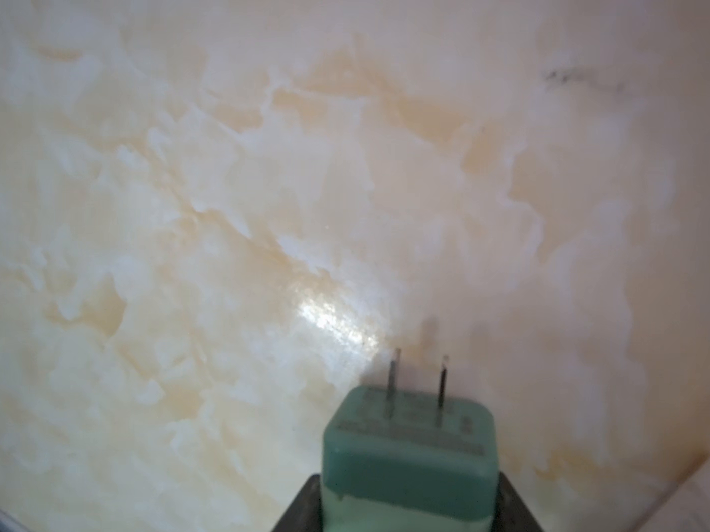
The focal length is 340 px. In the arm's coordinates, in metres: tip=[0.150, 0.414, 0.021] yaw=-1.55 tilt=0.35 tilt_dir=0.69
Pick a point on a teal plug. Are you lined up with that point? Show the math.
Teal plug: pixel (409, 479)
Spot straight below the gripper: (400, 494)
Error right in the picture ≈ 0.005 m
Error up in the picture ≈ 0.017 m
Picture right, in the arm's axes = (cos(yaw), sin(yaw)) = (cos(-1.55), sin(-1.55)) = (0.021, -1.000)
Picture up, in the arm's axes = (-sin(yaw), cos(yaw)) = (1.000, 0.021)
Move = error right × picture right + error up × picture up = 0.005 × (0.021, -1.000) + 0.017 × (1.000, 0.021) = (0.017, -0.005) m
Goal = tip + move = (0.150, 0.414) + (0.017, -0.005) = (0.167, 0.409) m
Distance to move = √(0.017² + (-0.005)²) = 0.018 m
Lined up (within 0.02 m)? 0.018 < 0.02, so yes
